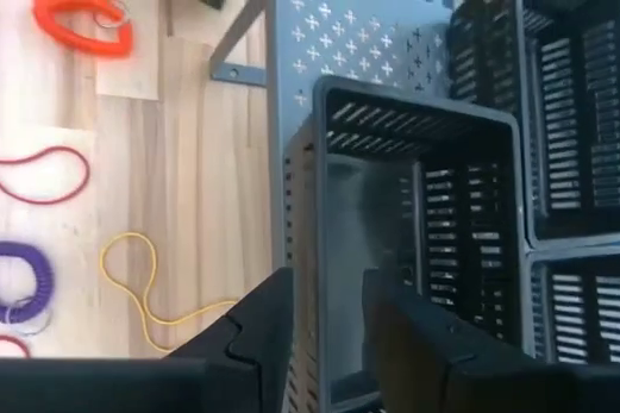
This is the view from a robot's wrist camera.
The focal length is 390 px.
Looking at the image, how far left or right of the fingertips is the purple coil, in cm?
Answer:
Left 19.4 centimetres
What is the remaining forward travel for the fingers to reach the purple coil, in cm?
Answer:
~12.1 centimetres
